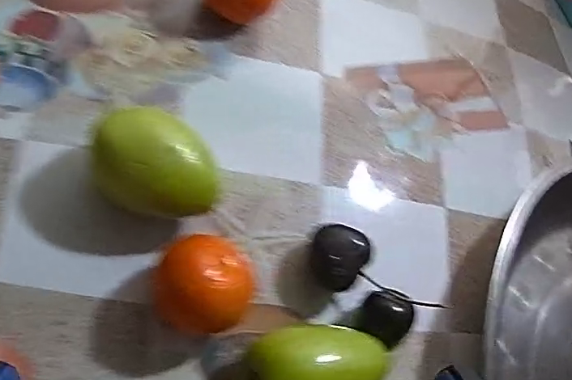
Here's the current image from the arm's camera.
Question: With y growing downward, would a filter keeping objects whose y is greater than the y of the green fruit located at [154, 166] keep the green mango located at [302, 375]?
Answer: yes

Question: If your eyes travel up the frame, which of the green fruit located at [154, 166] or the green mango is the final one they meet?
Answer: the green fruit

Question: When the green fruit located at [154, 166] is dragged toward the photo's centre, which side of it leads, right or left?
Answer: right

Question: As the camera sees it, on which side, right or left, is the green mango free to be touched without a sideways swipe also catching the green fruit located at [154, 166]?
Answer: right

